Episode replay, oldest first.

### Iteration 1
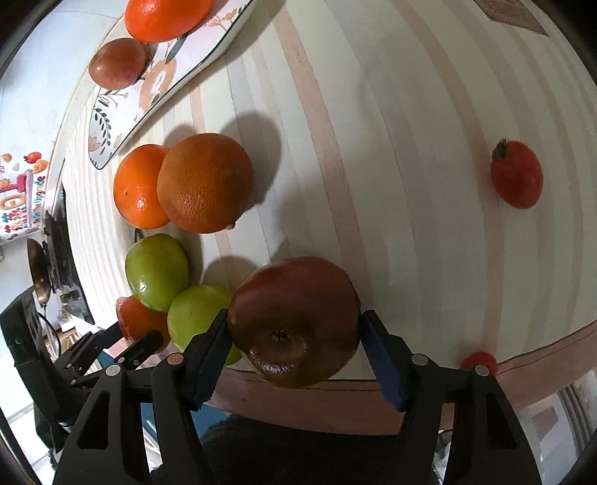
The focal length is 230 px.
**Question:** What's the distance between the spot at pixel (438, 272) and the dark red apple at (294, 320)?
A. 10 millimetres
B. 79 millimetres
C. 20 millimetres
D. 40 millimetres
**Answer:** B

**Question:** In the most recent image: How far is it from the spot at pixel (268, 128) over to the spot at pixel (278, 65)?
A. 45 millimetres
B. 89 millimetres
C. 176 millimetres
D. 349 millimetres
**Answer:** A


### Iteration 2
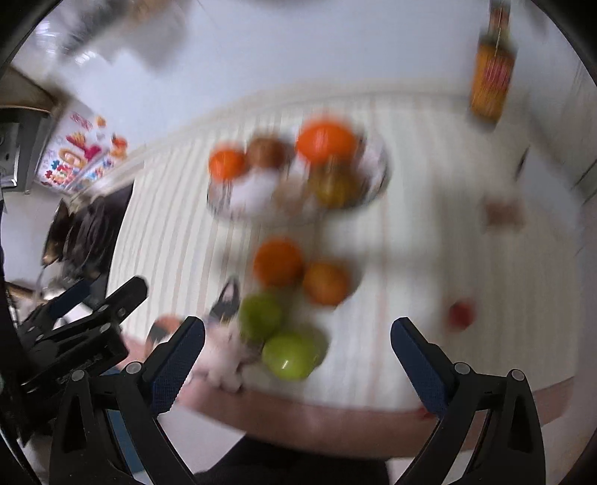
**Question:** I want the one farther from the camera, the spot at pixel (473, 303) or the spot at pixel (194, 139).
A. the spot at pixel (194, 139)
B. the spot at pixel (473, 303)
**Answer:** A

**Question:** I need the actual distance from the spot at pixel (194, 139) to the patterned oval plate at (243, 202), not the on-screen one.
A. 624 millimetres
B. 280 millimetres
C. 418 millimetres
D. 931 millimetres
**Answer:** B

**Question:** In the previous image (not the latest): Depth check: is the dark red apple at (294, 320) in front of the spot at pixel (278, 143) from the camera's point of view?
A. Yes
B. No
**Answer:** A

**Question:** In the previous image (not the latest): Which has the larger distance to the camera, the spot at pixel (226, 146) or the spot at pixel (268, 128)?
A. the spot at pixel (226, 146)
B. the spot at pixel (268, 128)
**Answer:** B

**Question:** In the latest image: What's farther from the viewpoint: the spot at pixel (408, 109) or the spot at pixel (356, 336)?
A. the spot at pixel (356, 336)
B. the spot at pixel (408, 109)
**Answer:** B

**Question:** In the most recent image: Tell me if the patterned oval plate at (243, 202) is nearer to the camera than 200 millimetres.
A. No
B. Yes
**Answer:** A

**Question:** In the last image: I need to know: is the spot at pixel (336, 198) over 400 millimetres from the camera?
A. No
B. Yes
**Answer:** A

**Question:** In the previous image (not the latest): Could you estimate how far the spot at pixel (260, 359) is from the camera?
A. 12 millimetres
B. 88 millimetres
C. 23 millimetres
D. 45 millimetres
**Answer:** B

